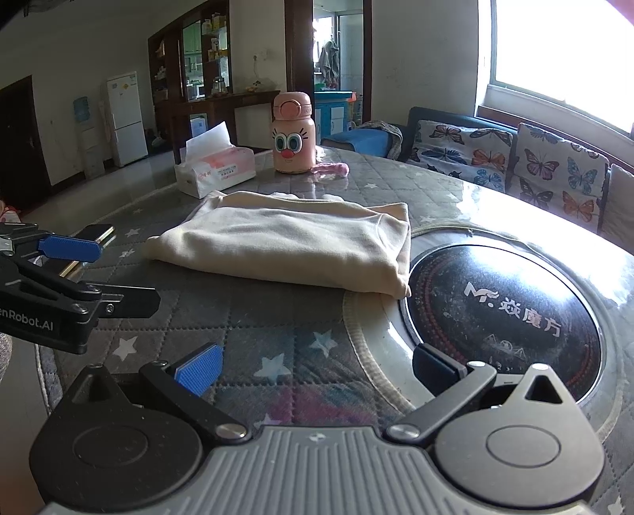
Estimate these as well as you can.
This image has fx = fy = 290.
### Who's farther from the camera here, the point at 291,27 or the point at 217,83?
the point at 217,83

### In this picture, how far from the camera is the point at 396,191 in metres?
0.455 m

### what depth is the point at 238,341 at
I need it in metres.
0.217 m

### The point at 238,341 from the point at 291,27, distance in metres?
2.780 m

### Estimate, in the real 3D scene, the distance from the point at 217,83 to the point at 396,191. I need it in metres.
2.825 m

